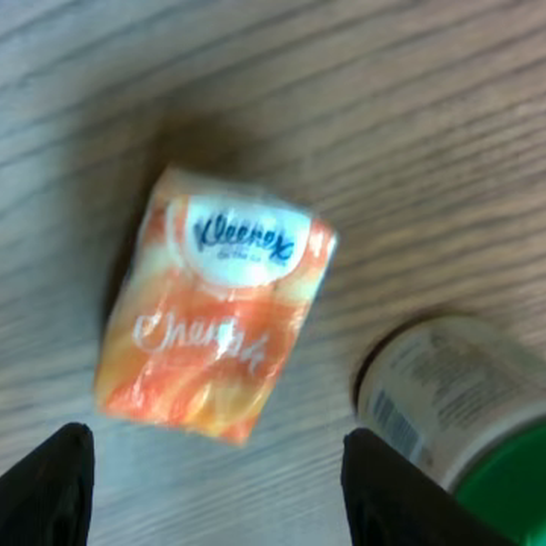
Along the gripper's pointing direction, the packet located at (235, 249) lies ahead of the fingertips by 0.047 metres.
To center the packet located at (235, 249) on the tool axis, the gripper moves 0.003 metres right and 0.023 metres up.
